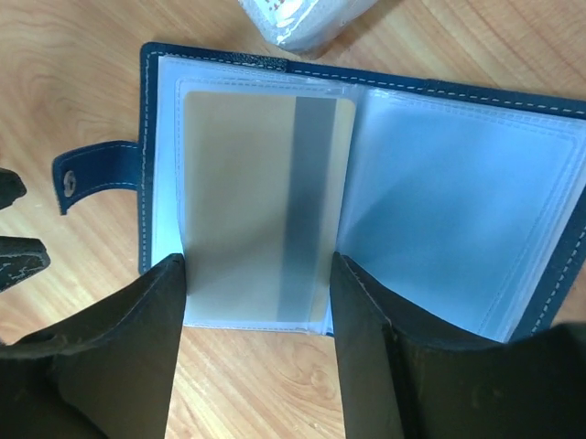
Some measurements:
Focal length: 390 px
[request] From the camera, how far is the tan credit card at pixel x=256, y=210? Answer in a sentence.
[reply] Relative to the camera, the tan credit card at pixel x=256, y=210 sits at a depth of 13.4cm.
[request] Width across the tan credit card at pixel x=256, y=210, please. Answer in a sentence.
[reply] For the tan credit card at pixel x=256, y=210, the width is 5.3cm.
